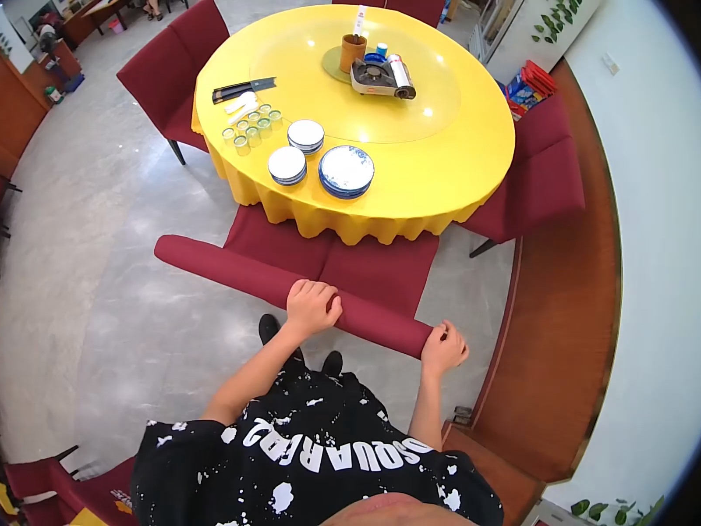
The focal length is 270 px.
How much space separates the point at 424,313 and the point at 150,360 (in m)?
1.730

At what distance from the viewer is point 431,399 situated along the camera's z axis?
50.4cm

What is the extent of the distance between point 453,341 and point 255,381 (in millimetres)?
416

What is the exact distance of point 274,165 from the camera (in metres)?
0.731

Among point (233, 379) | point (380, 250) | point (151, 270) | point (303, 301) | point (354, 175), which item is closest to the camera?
point (233, 379)

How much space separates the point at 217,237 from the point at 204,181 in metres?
0.457

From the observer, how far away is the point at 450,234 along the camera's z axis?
1.661m

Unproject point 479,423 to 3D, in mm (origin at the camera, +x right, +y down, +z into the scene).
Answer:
(849, 1014, 1360)

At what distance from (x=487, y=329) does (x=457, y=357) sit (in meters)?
1.254

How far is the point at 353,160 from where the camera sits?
0.791m

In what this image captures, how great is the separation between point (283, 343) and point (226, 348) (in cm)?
107.9

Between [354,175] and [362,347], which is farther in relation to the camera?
[362,347]

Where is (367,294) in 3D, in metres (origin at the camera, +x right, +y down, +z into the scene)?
(0.062, 0.113, 0.968)

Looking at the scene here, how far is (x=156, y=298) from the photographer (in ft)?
4.425

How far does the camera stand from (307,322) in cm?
51.7

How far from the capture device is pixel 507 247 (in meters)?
1.688

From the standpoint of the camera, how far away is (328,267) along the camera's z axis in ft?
3.438

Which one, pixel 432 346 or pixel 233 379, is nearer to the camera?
pixel 233 379

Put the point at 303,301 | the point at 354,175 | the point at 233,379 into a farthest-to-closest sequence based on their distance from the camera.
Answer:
the point at 354,175
the point at 303,301
the point at 233,379

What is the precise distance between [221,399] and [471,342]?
1570 mm

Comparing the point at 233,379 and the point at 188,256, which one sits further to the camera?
the point at 188,256

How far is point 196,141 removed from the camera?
1196mm

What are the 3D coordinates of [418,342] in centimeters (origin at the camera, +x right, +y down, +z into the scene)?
(15.2, 17.4, 57.1)
